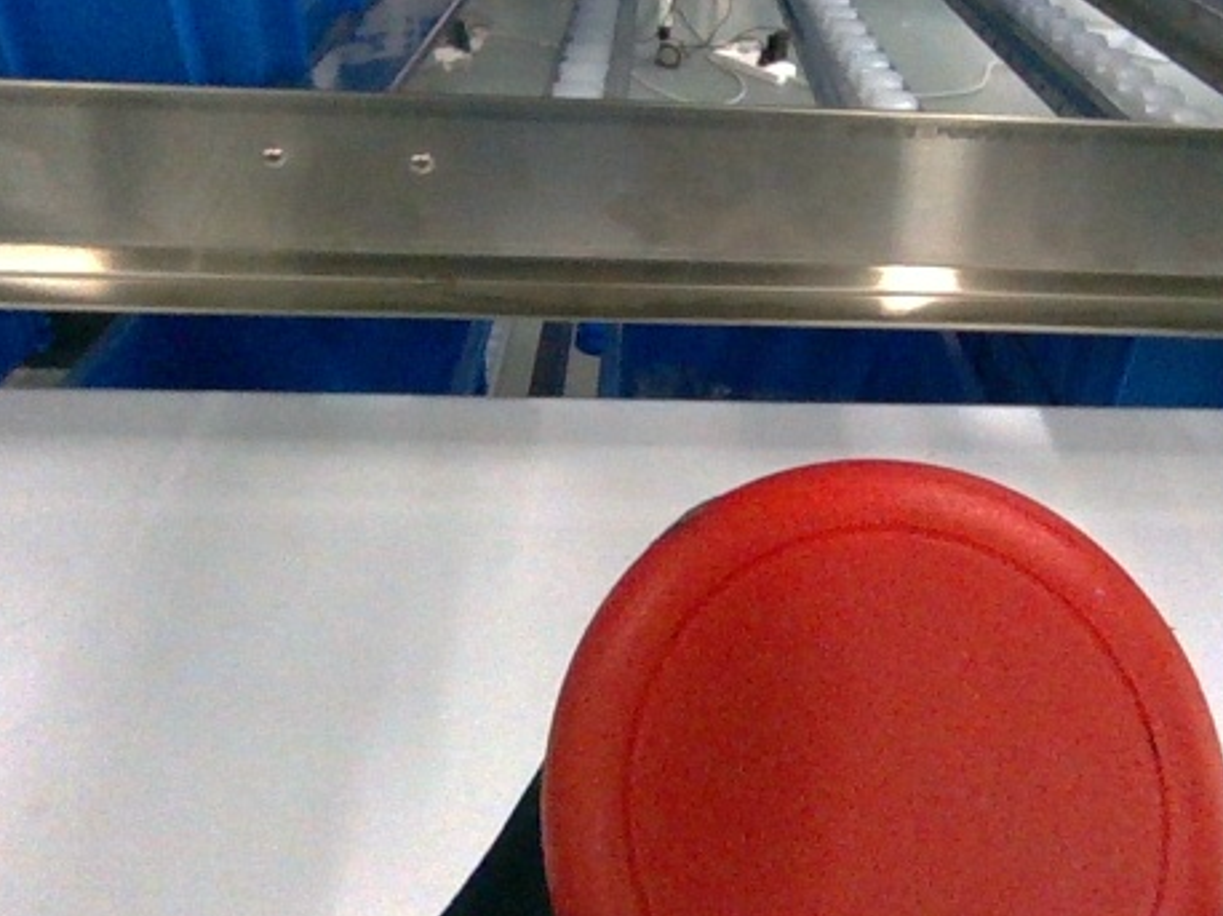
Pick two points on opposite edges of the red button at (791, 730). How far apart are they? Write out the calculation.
Actual size ≈ 3.9 cm
Opposite edges: (551, 730), (1216, 730)
Size in the image = 1216 − 551 = 665 px
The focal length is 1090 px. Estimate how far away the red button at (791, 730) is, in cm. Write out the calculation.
Distance = focal length × actual size / size in the image = 1090 × 3.9 / 665 = 6.4 cm
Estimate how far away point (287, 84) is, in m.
0.44
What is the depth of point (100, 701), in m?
0.41
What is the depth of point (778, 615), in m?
0.07
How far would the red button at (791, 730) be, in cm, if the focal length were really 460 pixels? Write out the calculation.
Distance = focal length × actual size / size in the image = 460 × 3.9 / 665 = 2.7 cm
